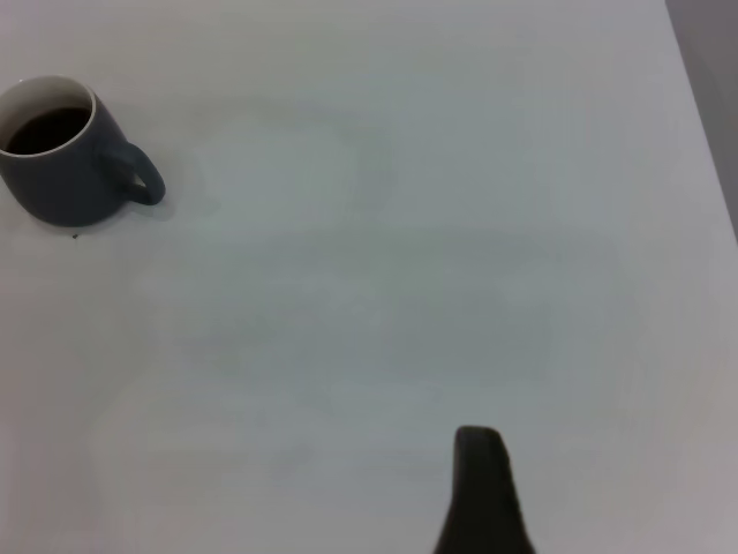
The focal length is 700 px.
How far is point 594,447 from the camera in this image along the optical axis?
47.7 cm

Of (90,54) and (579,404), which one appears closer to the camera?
(579,404)

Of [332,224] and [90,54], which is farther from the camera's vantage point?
[90,54]

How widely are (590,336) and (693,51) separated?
452mm

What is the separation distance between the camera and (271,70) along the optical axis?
65.2cm

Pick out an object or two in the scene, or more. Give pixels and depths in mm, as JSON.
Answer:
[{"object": "cup", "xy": [59, 172], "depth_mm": 516}]

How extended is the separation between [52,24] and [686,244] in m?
0.609

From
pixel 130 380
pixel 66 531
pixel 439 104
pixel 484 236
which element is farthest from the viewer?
pixel 439 104

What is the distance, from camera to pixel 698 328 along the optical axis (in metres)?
0.521

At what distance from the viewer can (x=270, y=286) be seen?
1.772ft

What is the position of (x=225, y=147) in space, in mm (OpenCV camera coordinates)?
(-119, -118, 608)

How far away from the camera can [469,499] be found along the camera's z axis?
0.099 m

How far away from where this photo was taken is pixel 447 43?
669 mm

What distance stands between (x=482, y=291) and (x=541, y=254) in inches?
2.32

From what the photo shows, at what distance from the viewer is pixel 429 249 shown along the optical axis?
55.6 centimetres

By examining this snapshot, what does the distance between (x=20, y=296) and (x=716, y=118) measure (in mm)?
711

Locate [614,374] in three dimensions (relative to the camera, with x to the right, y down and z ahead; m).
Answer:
(0.179, 0.065, 0.503)

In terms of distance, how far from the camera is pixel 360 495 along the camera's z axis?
461 mm
